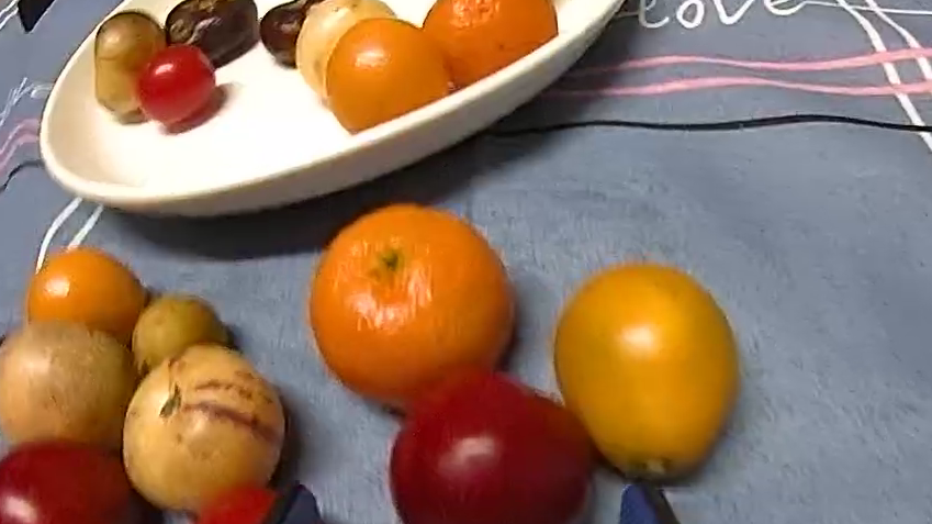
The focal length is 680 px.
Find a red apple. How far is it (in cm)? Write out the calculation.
Position in the image: (489, 466)
Opposite edges: (400, 431), (583, 522)
Size in the image = sqrt((583 - 400)**2 + (522 - 431)**2) = 204 px
Physical size ~ 3.6 cm
Distance from the camera = focal length * physical size / size in the image = 680 * 3.6 / 204 = 12.0 cm
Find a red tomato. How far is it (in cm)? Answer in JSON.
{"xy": [233, 520], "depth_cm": 12.0}
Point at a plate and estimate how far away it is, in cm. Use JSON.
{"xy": [92, 158], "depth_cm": 23.1}
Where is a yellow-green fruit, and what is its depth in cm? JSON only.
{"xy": [178, 322], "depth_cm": 16.1}
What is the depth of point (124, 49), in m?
0.23
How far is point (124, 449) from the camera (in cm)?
14.0
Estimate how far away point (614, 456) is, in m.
0.12
